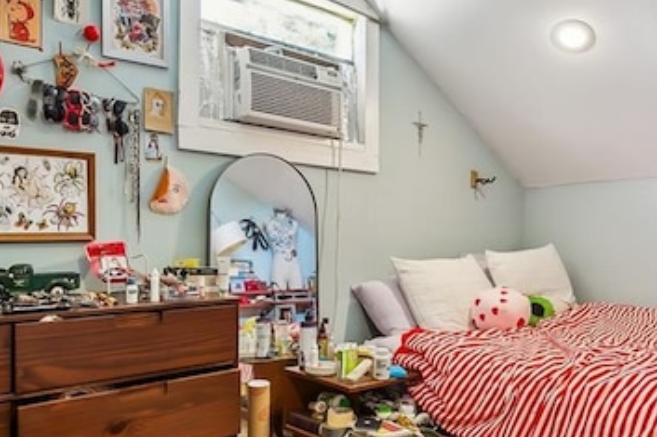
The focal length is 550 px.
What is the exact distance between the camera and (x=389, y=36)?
321 centimetres

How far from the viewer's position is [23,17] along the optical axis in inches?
78.2

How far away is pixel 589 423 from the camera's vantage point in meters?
1.66

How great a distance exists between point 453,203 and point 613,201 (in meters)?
1.01

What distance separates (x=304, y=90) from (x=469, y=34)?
0.99 m

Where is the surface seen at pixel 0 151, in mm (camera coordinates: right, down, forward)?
(-1091, -220, 1911)

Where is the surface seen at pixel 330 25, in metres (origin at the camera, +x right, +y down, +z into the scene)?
(0.02, -1.04, 3.05)

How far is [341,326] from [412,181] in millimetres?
958

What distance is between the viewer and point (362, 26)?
308 cm

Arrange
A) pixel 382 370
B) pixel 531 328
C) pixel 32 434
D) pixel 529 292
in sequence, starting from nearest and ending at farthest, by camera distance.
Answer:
pixel 32 434
pixel 382 370
pixel 531 328
pixel 529 292

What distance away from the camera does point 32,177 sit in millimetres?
1969

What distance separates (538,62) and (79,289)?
2.46 meters

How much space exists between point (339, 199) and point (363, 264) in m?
0.38

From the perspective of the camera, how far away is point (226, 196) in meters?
2.42

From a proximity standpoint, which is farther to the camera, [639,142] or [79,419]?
[639,142]

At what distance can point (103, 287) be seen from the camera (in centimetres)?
205

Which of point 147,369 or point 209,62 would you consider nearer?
point 147,369

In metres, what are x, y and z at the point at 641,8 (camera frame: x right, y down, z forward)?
(1.39, -0.93, 2.45)

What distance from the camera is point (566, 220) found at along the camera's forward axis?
363cm

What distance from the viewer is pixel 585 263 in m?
3.53

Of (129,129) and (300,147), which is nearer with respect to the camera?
(129,129)

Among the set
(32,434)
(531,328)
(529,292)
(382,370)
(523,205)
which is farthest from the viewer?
(523,205)

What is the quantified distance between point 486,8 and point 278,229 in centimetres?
152
